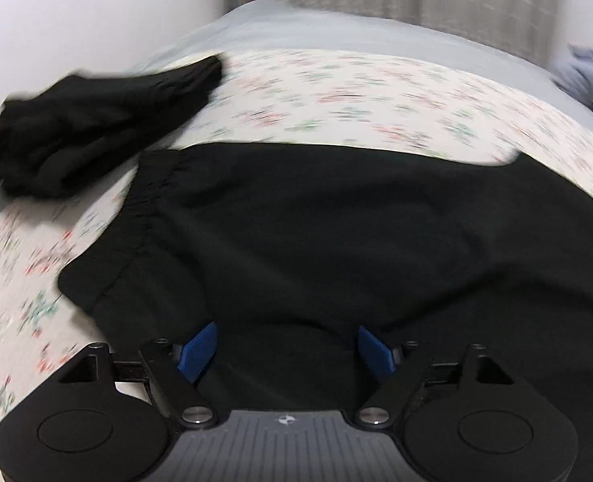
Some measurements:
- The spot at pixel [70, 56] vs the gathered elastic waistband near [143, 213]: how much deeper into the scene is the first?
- 56.9 cm.
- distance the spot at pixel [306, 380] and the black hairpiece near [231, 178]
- Black hairpiece not visible.
